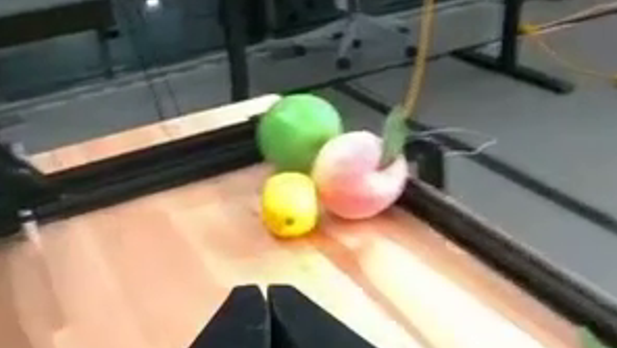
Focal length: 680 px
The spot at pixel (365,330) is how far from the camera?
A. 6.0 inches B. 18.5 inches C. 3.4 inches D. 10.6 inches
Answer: B
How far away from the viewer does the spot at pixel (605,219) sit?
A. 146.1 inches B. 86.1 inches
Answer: B
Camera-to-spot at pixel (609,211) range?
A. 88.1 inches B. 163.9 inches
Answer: A
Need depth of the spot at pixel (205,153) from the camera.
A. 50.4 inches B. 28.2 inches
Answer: B
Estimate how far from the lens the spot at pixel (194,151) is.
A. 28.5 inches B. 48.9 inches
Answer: A
